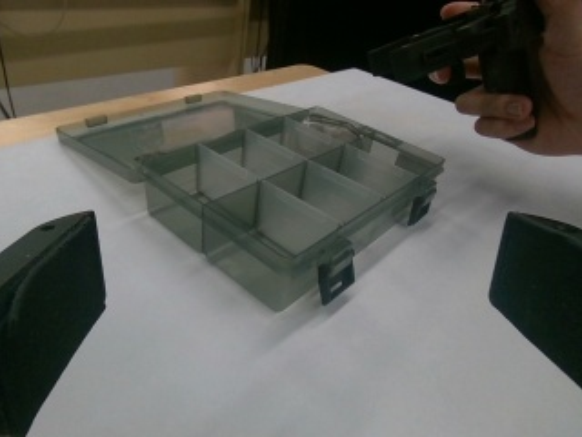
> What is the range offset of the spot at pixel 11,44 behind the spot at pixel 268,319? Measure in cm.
By about 98.4 cm.
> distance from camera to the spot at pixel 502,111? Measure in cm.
Somewhere near 32.3 cm.
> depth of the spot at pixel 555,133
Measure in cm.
I'd say 32.9 cm.
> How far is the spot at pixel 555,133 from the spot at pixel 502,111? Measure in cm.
I get 4.6 cm.
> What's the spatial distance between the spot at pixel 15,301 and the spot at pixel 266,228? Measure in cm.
About 21.0 cm, straight-line.
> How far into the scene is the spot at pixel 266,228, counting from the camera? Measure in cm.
26.6 cm, roughly.
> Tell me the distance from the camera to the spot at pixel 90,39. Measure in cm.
The depth is 137.1 cm.
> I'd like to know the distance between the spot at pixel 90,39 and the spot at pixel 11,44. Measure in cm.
Best guess: 26.1 cm.
